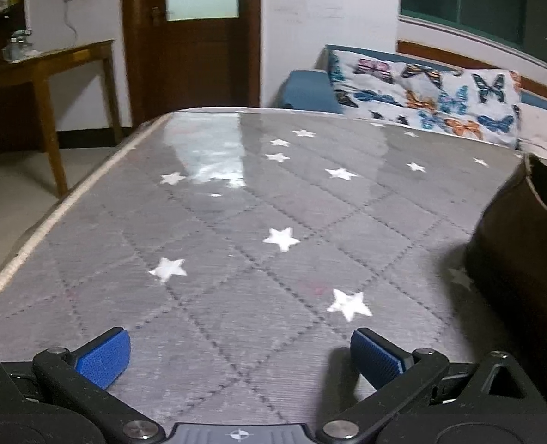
From the viewpoint of this photo, the spot at pixel <9, 183> is 67.2 inches away.
The distance of the spot at pixel <9, 183> from the spot at pixel <388, 270> is about 91.5 inches.
Looking at the spot at pixel <388, 270> and the spot at pixel <77, 440>, the camera sits closer to the spot at pixel <77, 440>.
The camera is separated from the spot at pixel <89, 174> by 11.9 inches.
The range from the camera to the spot at pixel <77, 176> is 70.1 inches.
Straight-line distance, the spot at pixel <404, 315> to the spot at pixel <89, 174>: 11.9 inches.
The straight-line distance between the spot at pixel <77, 176> and the spot at pixel <77, 440> is 82.2 inches.
In this image, the depth of the spot at pixel <404, 315> is roughly 6.8 inches.
